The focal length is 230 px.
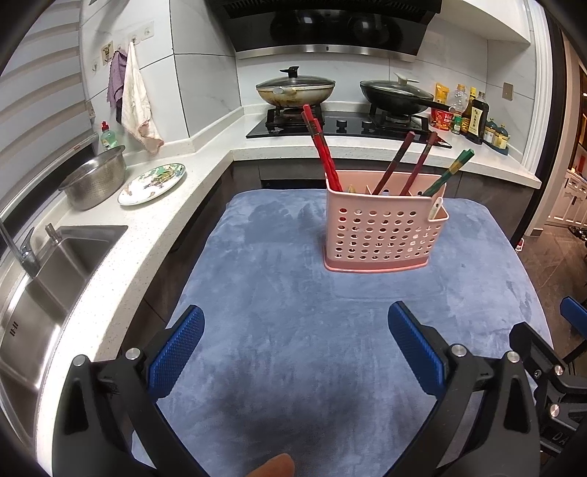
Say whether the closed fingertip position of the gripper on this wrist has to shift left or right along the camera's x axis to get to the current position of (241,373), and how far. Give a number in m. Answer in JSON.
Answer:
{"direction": "left", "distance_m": 0.066}

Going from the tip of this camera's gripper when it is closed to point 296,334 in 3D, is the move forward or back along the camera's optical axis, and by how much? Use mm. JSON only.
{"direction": "forward", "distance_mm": 151}

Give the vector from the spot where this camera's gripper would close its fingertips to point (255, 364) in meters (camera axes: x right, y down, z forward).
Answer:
(-0.049, 0.126, 0.122)

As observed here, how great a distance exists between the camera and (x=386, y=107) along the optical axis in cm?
73.2

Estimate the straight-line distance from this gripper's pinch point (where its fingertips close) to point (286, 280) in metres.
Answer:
0.221

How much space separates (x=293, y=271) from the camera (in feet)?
1.188

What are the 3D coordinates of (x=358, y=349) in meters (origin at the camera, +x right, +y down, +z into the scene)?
(0.084, 0.144, 0.259)

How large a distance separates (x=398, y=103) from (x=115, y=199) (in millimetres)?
1009

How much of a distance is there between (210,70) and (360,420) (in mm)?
1089

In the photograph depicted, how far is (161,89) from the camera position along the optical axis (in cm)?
51.3

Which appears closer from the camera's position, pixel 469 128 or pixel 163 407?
pixel 163 407

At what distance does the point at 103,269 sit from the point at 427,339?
1.474ft

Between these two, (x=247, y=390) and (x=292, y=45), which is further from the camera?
(x=292, y=45)

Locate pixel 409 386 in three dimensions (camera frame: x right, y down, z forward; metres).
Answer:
(0.145, 0.186, 0.209)

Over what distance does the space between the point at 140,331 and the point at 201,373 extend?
0.153m

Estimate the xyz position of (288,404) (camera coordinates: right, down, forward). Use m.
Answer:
(-0.006, 0.195, 0.213)

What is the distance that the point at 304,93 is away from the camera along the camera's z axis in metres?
0.687

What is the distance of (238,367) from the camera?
25.0cm

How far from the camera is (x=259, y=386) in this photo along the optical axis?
0.755 feet

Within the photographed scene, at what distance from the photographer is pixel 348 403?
0.208 meters

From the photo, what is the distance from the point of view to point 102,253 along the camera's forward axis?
1.072 ft

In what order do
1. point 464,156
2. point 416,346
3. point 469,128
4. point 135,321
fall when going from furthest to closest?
point 469,128 → point 135,321 → point 464,156 → point 416,346

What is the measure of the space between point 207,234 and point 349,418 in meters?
0.508

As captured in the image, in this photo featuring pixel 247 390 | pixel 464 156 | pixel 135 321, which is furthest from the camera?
pixel 135 321

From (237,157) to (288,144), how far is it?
0.164 meters

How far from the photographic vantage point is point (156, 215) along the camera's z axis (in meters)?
0.401

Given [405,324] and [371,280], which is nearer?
[405,324]
